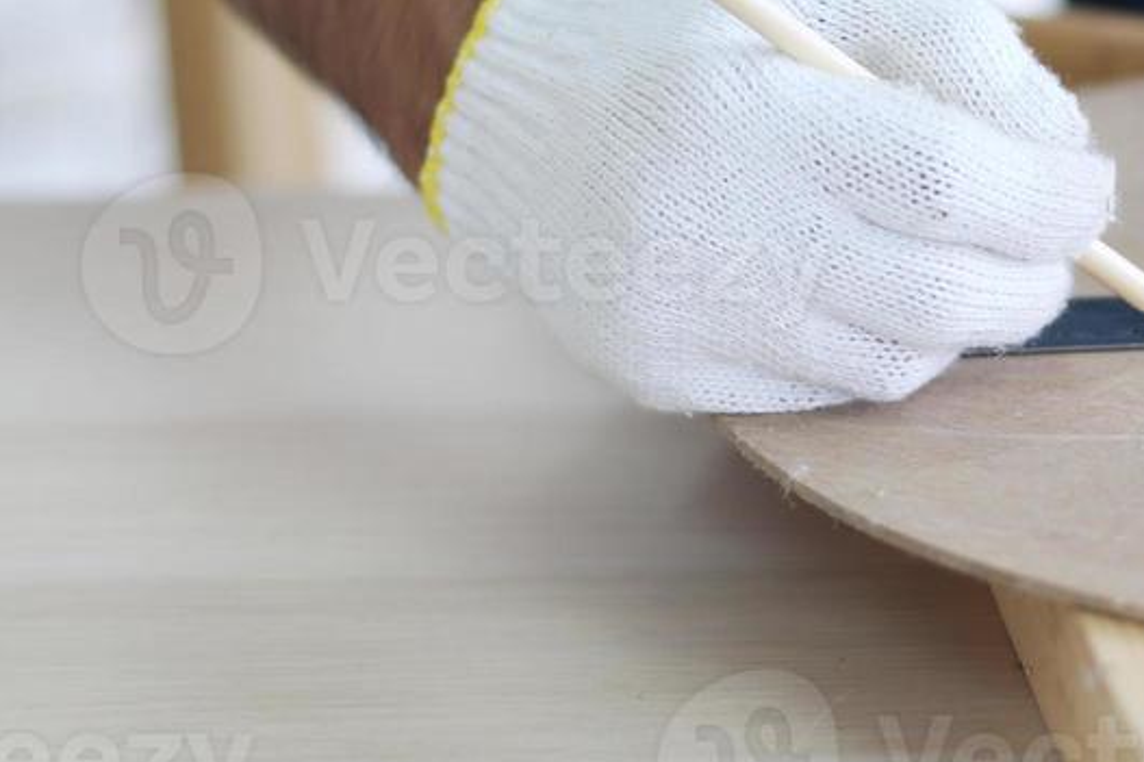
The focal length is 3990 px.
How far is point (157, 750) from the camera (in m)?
0.694
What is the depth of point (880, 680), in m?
0.716
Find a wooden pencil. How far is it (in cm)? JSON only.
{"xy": [845, 68], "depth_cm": 73.0}
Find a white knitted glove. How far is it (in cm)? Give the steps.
Pixel: (763, 176)
Opposite edges: (437, 137), (1108, 220)
Apparent span = √((1108 − 437)² + (220 − 137)²) = 676 px
Real span ≈ 12.3 cm
Distance from the camera = focal length × real span ÷ apparent span = 3990 × 12.3 ÷ 676 = 72.6 cm
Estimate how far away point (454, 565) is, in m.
0.761
